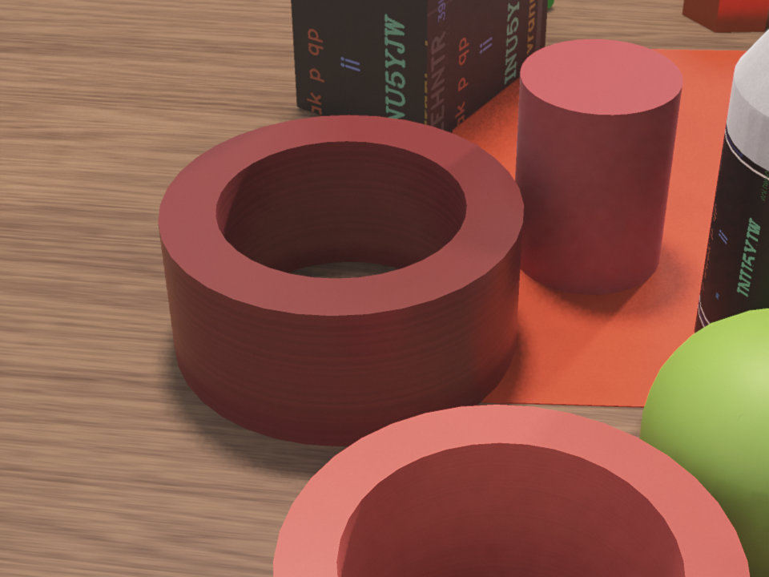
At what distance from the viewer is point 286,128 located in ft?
1.494

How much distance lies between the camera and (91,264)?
47.8 cm

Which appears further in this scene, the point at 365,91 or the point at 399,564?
the point at 365,91

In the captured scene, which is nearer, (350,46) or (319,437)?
(319,437)

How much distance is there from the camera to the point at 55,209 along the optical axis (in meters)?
0.507

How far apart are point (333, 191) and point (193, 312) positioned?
8.3 cm

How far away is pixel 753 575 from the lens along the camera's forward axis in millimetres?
343

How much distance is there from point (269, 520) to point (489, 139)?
0.217 meters

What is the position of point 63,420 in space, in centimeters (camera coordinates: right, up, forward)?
(-9.6, -3.9, 41.3)

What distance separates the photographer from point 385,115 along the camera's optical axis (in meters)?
0.538

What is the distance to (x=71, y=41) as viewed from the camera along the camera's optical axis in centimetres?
61.8

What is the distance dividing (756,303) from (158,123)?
27.3cm

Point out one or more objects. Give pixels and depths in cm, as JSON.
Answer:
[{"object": "cylinder", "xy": [595, 163], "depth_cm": 43.0}]

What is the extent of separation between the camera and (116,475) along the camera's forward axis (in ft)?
1.293

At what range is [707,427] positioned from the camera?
329 millimetres

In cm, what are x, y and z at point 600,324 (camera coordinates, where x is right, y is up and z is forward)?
(7.0, -1.2, 44.7)

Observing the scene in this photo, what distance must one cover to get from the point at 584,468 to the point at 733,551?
0.137ft

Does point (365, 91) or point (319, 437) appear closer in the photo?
point (319, 437)
